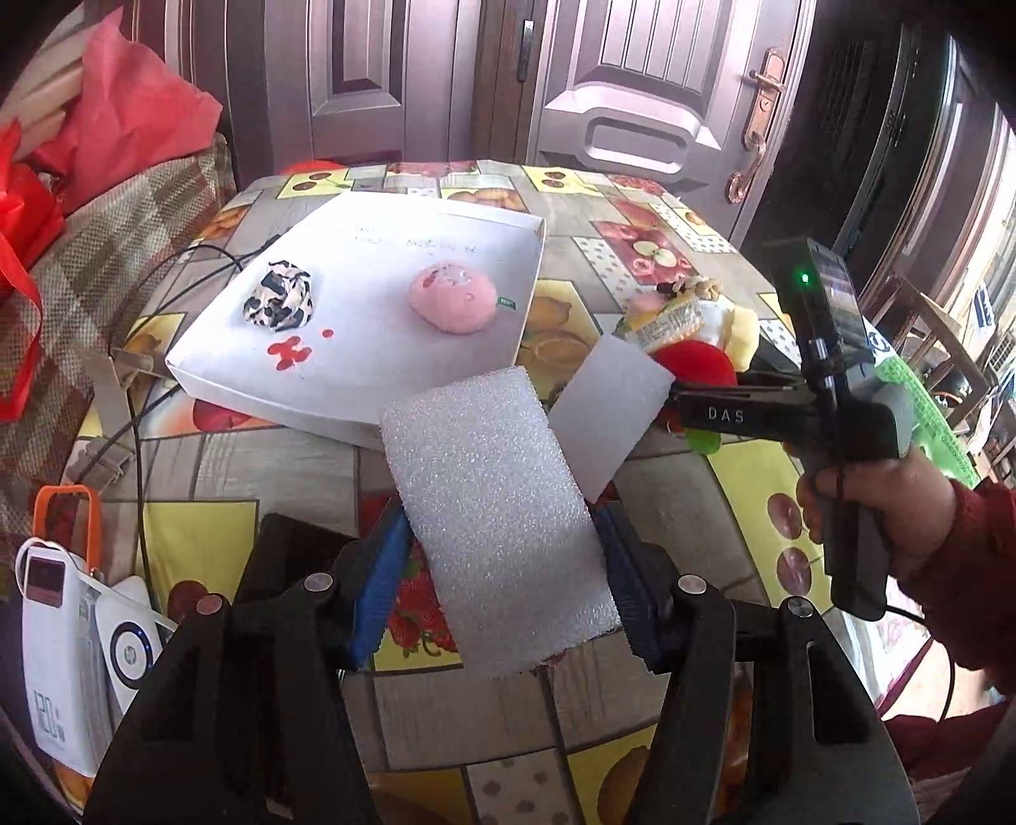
Prompt: What gripper opening do I need for the white foam block near column 495, row 508?
Response: About 4.7 cm, judging by the image.

Prompt: From the camera's point of view, is the pink pig or the white shallow box farther away?
Response: I think the white shallow box.

